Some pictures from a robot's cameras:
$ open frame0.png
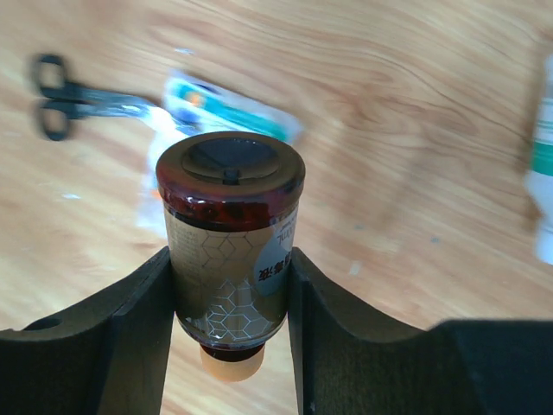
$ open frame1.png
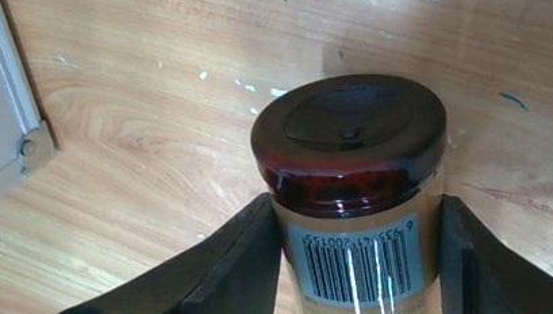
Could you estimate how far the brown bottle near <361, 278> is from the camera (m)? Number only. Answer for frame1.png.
0.128
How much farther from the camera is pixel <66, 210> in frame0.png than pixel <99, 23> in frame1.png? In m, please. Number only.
0.109
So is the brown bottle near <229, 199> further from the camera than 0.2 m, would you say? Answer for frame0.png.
no
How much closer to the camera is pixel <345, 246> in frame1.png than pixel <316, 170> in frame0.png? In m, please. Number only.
0.114
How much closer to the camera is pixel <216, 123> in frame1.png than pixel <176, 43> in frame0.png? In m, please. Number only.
0.047
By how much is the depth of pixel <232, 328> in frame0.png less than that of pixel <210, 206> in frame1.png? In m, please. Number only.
0.091
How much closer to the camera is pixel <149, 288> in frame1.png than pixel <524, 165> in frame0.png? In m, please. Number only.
0.121
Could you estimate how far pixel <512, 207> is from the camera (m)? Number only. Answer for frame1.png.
0.152
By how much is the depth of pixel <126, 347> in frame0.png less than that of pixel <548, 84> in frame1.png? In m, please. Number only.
0.049
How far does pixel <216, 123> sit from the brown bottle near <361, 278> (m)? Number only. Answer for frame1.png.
0.079
